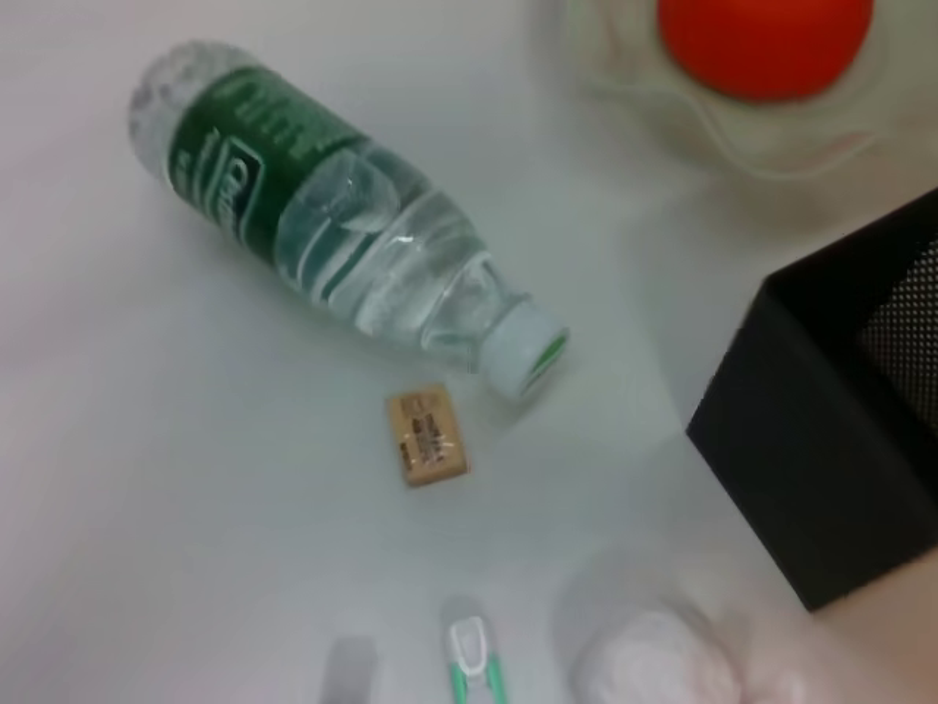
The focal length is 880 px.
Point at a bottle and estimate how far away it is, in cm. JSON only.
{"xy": [349, 223], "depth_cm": 29.2}
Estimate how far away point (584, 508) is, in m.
0.30
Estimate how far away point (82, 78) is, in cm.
39.2
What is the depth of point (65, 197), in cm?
36.5
